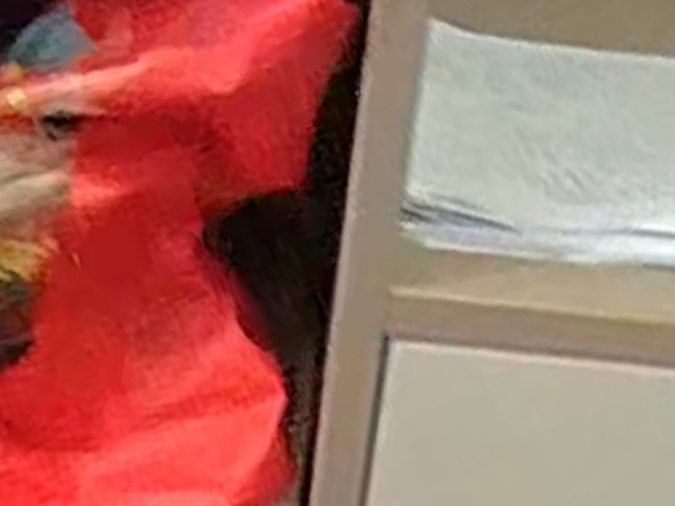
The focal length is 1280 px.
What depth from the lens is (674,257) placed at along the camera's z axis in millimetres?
486

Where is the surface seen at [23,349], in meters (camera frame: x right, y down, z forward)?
(-0.113, 0.035, 0.471)

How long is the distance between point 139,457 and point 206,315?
6.1 centimetres

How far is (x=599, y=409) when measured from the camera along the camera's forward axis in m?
0.474

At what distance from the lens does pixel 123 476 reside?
19.40 inches

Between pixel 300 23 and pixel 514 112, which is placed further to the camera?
pixel 514 112

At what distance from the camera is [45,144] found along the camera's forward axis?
462 mm

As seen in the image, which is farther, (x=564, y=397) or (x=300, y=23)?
(x=564, y=397)

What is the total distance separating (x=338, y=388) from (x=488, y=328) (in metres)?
0.059

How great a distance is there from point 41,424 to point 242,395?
0.076m

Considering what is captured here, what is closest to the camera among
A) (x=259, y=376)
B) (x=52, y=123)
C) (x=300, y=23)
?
(x=300, y=23)

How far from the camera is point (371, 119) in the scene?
0.421 meters

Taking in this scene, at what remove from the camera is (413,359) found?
1.505 feet

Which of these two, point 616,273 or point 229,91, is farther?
point 616,273

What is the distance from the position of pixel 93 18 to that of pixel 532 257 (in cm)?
18.0

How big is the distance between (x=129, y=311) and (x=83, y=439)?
55mm

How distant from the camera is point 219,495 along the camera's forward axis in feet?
1.558

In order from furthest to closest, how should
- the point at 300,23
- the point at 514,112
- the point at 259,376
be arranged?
the point at 514,112, the point at 259,376, the point at 300,23

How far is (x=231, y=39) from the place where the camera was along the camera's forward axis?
0.413 m

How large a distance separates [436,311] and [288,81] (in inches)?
3.79

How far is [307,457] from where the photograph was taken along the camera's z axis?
49.0 centimetres

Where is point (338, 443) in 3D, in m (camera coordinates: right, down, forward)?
(0.000, 0.072, 0.480)

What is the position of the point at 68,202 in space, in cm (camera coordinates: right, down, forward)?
(-9.3, -1.8, 45.0)
